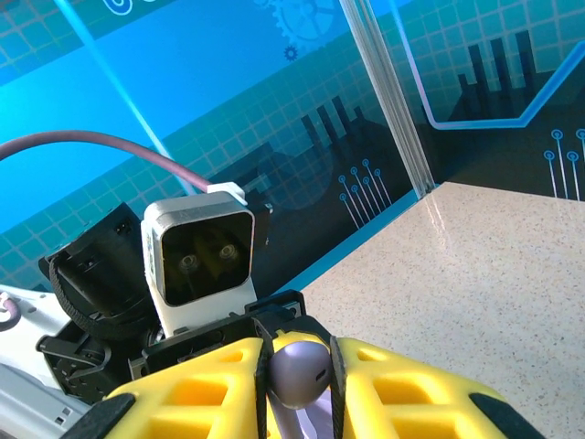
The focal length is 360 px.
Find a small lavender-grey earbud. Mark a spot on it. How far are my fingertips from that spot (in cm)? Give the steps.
Where the fingertips would meet: at (299, 356), depth: about 9.3 cm
Small lavender-grey earbud: at (302, 368), depth: about 8.1 cm
Forward = object depth - fingertip depth = 8.1 - 9.3 = -1.2 cm
Right of the fingertips: about 0.0 cm
Down from the fingertips: about -0.2 cm
Total distance = sqrt(forward^2 + right^2 + down^2) = sqrt((-1.2)^2 + 0.0^2 + (-0.2)^2) = 1.2 cm
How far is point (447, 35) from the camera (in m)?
0.647
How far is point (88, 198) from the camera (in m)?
0.653
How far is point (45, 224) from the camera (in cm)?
63.4
